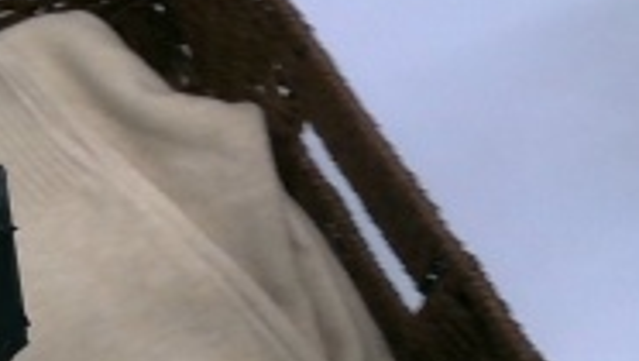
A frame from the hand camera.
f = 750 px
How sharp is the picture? Soft and somewhat blurry
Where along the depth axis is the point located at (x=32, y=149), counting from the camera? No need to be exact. 27 cm
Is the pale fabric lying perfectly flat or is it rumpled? Rumpled, with soft folds
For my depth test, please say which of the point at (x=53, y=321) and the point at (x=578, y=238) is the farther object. The point at (x=578, y=238)
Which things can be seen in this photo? A cream-coloured garment in a dark brown woven basket with a slot in its side, a plain pale surface, and a dark object at the left edge.
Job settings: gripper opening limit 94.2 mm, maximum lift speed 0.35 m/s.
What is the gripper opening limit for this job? 94.2 mm
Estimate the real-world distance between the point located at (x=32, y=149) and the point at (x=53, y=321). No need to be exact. 7 cm
